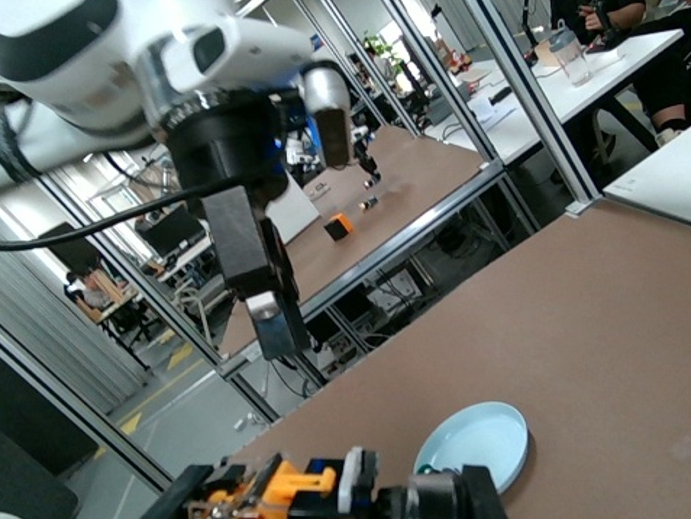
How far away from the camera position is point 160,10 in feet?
1.114

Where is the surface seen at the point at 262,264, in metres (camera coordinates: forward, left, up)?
(0.331, 0.048, -0.003)

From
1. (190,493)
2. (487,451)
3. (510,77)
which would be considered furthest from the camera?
(510,77)

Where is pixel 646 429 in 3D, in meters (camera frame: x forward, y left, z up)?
(0.639, -0.361, -0.204)

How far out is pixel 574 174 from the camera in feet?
3.845

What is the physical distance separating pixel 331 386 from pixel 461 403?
43.1cm

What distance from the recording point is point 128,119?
15.57 inches

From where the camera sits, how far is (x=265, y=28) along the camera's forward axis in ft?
1.112

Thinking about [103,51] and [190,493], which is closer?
[190,493]

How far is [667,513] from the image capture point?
54.3 cm

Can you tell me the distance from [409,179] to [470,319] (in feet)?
4.301

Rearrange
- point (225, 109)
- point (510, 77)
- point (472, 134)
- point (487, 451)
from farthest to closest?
point (472, 134) → point (510, 77) → point (487, 451) → point (225, 109)

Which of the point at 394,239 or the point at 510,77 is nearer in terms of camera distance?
the point at 510,77

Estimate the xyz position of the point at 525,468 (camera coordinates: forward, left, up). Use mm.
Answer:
(714, -237, -277)

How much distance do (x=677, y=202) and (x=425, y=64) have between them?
3.277 ft

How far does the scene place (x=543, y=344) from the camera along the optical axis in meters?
0.899

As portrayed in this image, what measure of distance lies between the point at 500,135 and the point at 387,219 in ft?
1.669

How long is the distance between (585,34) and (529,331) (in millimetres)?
1880

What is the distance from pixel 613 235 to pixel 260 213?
881 millimetres

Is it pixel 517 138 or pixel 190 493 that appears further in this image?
pixel 517 138

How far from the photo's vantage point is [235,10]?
37.4 cm

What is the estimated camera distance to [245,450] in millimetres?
1297

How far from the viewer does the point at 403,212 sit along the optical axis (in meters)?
2.005
